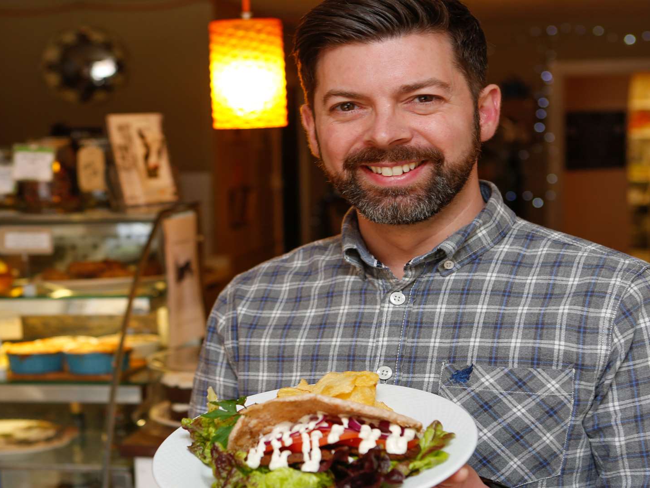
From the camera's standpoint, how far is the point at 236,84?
8.88ft

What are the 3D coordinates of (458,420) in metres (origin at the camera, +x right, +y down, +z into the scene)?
(0.17, 0.22, 1.04)

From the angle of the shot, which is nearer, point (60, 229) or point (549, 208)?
point (60, 229)

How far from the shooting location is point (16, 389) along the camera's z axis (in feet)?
8.14

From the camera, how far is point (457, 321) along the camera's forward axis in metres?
1.35

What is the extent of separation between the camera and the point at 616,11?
6.55 meters

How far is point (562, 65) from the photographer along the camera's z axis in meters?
7.04

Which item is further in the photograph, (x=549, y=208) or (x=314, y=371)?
(x=549, y=208)

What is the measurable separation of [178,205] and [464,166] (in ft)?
4.56

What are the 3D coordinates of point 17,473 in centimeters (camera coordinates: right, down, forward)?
(-92, 69, 247)

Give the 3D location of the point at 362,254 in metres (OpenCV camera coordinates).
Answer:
(0.07, 0.02, 1.46)

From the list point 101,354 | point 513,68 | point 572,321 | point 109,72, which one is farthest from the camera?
point 513,68

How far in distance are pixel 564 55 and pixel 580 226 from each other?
2954 millimetres

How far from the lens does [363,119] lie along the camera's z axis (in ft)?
4.41

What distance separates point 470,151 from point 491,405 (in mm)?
413

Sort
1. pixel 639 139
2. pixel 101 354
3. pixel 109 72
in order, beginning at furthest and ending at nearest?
1. pixel 639 139
2. pixel 109 72
3. pixel 101 354

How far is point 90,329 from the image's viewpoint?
2676 millimetres

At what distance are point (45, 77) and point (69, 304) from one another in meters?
3.72

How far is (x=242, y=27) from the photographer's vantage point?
2.70 metres

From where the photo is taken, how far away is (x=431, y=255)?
1.38m

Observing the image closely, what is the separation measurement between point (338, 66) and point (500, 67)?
6.10 meters

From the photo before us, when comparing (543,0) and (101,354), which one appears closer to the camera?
(101,354)

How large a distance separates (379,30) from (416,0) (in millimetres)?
75
